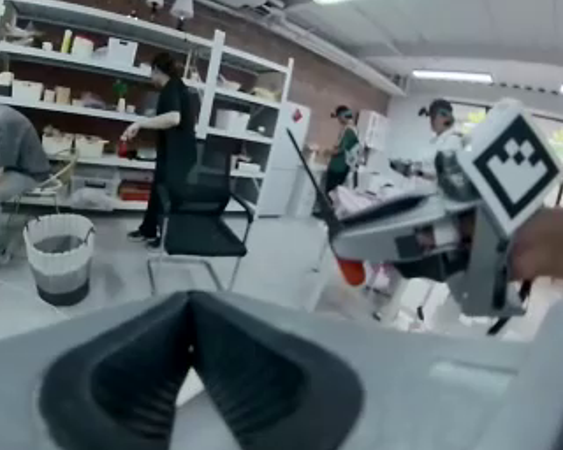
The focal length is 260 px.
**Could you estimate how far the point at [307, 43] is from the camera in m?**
3.37 m

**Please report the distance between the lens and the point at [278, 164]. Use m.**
3.35 m

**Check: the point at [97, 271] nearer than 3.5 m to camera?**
Yes

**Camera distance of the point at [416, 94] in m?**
5.28 m

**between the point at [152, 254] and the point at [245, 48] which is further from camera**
The point at [245, 48]

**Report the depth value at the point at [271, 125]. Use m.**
3.09 m

